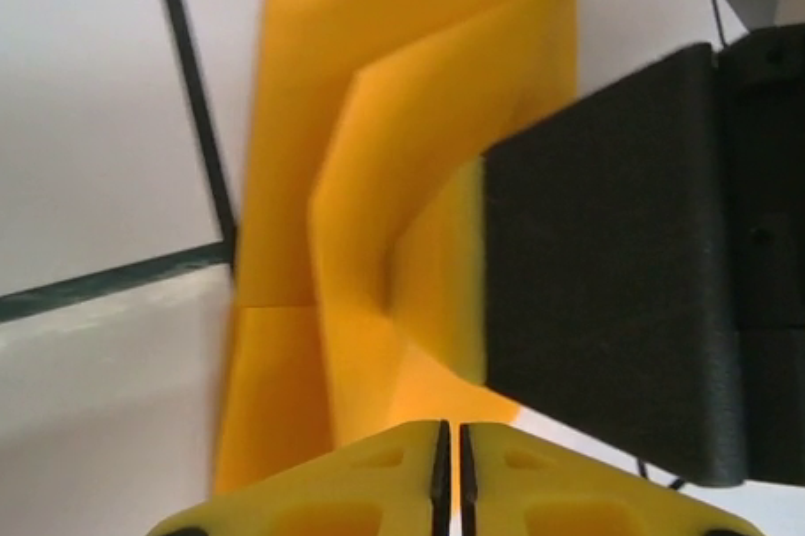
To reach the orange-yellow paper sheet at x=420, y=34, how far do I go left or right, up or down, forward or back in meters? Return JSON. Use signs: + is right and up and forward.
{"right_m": -0.008, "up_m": 0.035, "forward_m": 0.092}
